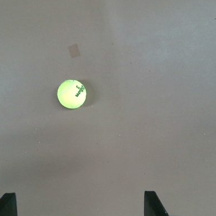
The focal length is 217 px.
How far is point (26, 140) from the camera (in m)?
0.569
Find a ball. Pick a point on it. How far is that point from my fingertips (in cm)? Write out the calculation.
Where the fingertips would meet: at (81, 196), depth ≈ 16.4 cm
Ball: at (71, 95), depth ≈ 48.9 cm
Forward = object depth - fingertip depth = 48.9 - 16.4 = 32.5 cm
Right of the fingertips ≈ -4.3 cm
Down from the fingertips ≈ -10.7 cm
Total distance = √(forward² + right² + down²) = √(32.5² + (-4.3)² + (-10.7)²) = 34.5 cm
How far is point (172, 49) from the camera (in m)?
0.522
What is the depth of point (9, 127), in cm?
56.6
